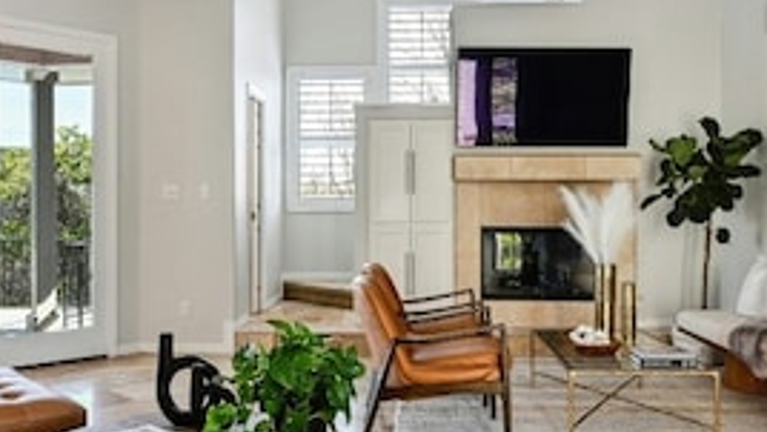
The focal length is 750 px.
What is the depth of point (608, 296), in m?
3.977
